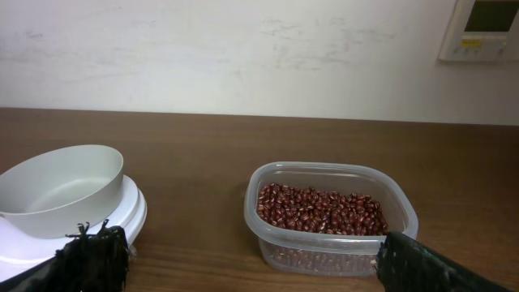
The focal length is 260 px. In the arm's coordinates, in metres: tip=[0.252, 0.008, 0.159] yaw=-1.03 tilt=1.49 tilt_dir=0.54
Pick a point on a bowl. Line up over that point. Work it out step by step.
Bowl: at (60, 189)
Where the gripper would land: below the picture
Gap right in the picture ≈ -0.241 m
Gap up in the picture ≈ 0.183 m
Picture right, in the arm's axes = (cos(yaw), sin(yaw)) = (cos(-1.03), sin(-1.03)) = (0.515, -0.857)
Picture up, in the arm's axes = (-sin(yaw), cos(yaw)) = (0.857, 0.515)
Move = gap right × picture right + gap up × picture up = -0.241 × (0.515, -0.857) + 0.183 × (0.857, 0.515) = (0.033, 0.301) m
Goal = tip + move = (0.252, 0.008) + (0.033, 0.301) = (0.285, 0.309) m
Distance to move = √(0.033² + 0.301²) = 0.303 m
Lined up already (within 0.02 m)? 0.303 ≥ 0.02, so no
